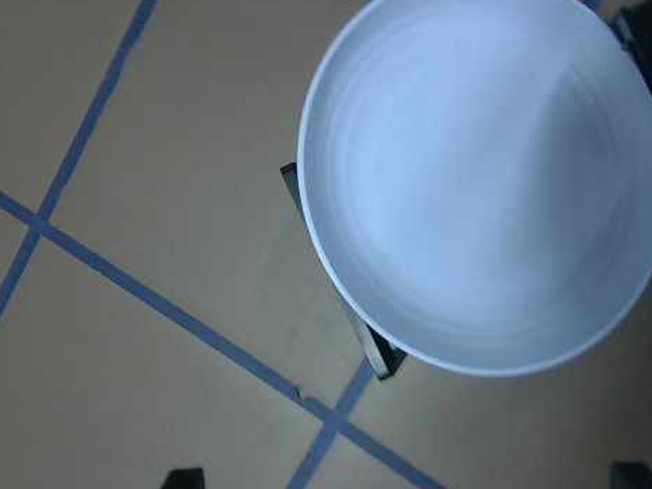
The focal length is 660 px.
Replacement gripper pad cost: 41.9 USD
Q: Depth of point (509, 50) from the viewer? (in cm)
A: 34.4
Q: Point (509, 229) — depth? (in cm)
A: 35.9
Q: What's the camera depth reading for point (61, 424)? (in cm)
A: 46.7
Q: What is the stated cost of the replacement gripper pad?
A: The stated cost of the replacement gripper pad is 41.9 USD.
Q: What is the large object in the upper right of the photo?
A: It is a round, whitish plate or shallow dish.
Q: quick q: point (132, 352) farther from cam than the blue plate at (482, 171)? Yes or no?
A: Yes
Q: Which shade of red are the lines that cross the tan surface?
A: The lines are not red; they are blue.
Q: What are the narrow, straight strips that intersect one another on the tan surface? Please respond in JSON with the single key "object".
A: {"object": "tape"}
